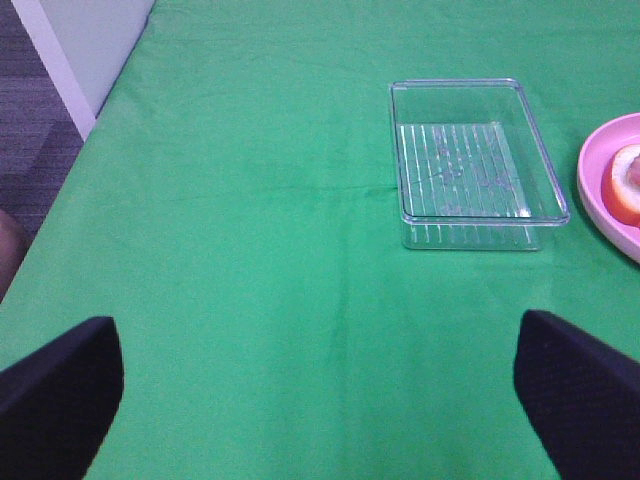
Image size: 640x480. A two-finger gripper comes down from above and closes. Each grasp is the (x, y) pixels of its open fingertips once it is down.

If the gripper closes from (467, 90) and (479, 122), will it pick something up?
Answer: Yes

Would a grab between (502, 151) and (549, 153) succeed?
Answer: Yes

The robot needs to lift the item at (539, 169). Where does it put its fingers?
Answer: [[375, 168], [413, 168]]

